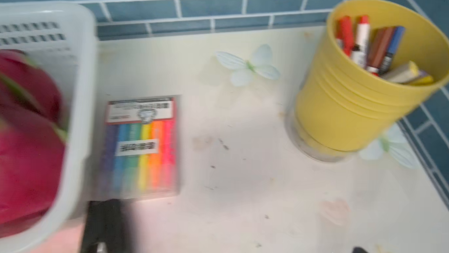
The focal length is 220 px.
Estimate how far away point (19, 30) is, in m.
0.282
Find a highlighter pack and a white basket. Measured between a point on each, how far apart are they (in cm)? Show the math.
Highlighter pack: at (139, 168), depth ~ 28.4 cm
White basket: at (51, 30), depth ~ 29.1 cm
Offset in the image plane ~ 20.5 cm
Depth offset = 29.1 - 28.4 = 0.7 cm
Total distance = sqrt(offset in the image plane**2 + depth offset**2) = sqrt(20.5**2 + 0.7**2) = 20.5 cm
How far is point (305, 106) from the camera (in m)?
0.276
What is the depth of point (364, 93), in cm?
20.1
